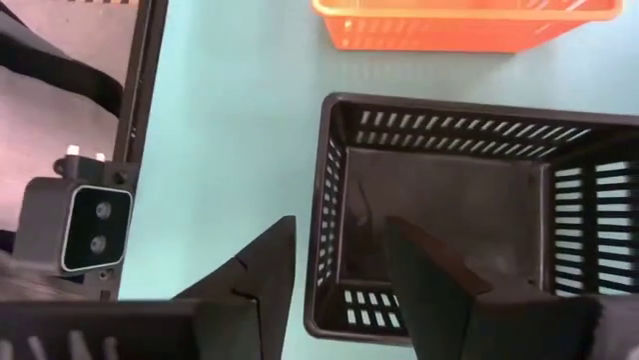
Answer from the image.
* **distance from camera to the black basket at (439, 216):** 19.6 cm
* **distance from camera to point (343, 140):** 19.0 cm
* **distance from camera to point (117, 208):** 18.2 cm
* **distance from camera to point (293, 98):** 20.7 cm
* **distance from camera to point (164, 211):** 19.8 cm
* **distance from camera to point (223, 236):** 19.6 cm
* **sensor-to-point (527, 50) distance:** 20.8 cm
* **point (229, 157) z distance from camera:** 20.2 cm
